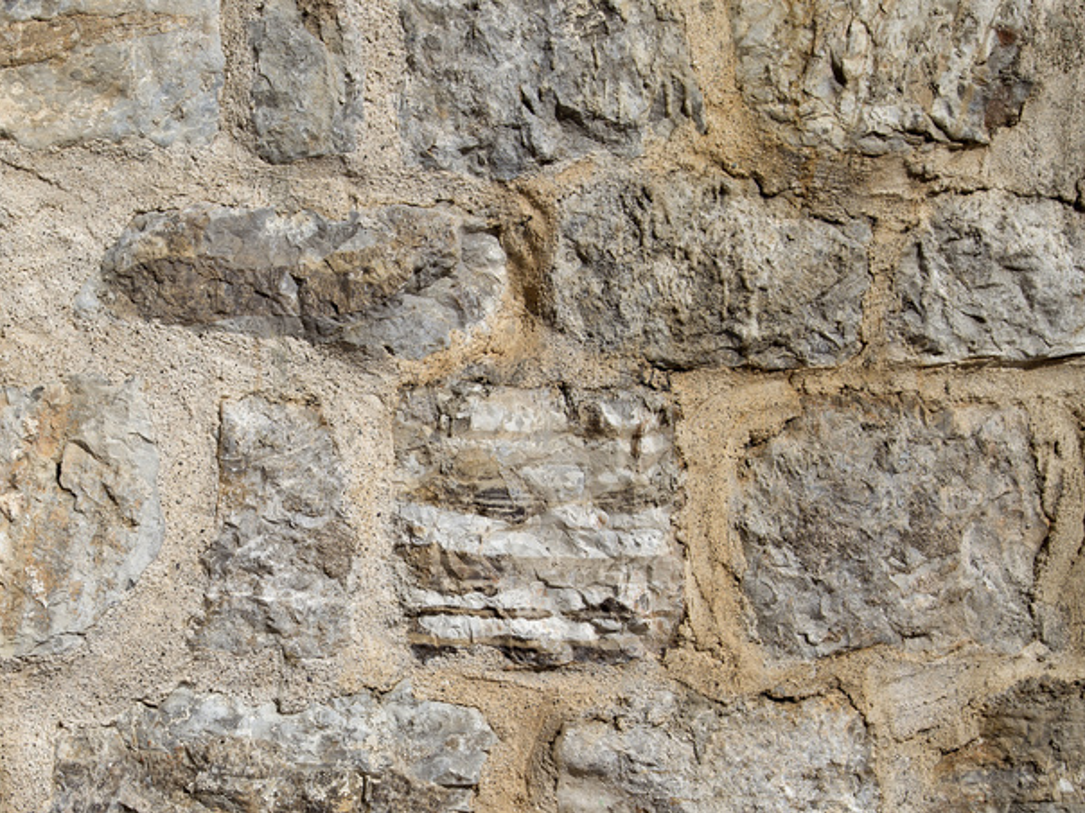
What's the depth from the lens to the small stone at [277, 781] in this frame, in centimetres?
~143.1 centimetres

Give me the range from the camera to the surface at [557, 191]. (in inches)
~56.4 inches

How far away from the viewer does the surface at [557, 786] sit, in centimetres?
~144.8 centimetres

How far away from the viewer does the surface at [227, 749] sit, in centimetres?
~142.8 centimetres

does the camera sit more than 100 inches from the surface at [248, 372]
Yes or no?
no

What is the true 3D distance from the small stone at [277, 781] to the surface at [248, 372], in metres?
~0.334 metres

